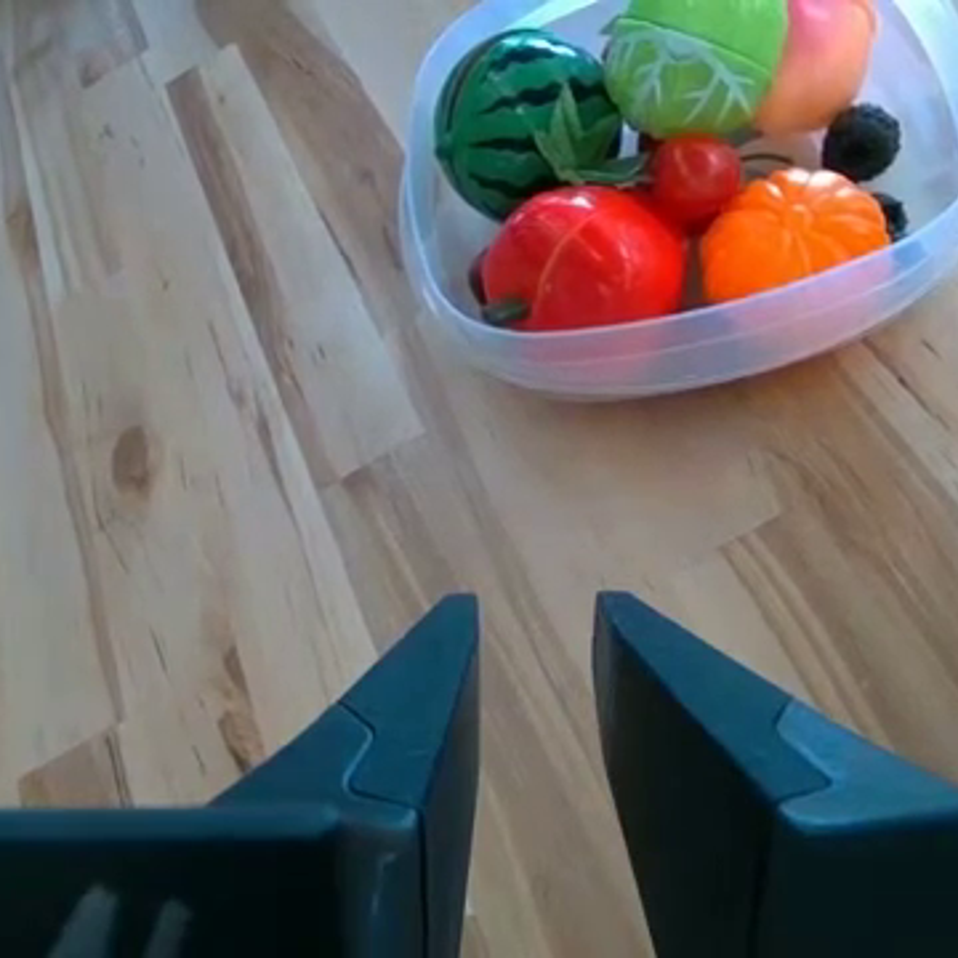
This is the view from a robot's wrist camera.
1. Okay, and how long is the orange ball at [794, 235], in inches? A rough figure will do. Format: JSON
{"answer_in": 2}
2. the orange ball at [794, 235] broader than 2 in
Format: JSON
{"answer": false}
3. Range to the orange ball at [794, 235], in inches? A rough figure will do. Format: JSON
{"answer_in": 10}
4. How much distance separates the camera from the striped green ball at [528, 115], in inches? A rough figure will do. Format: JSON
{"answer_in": 11}
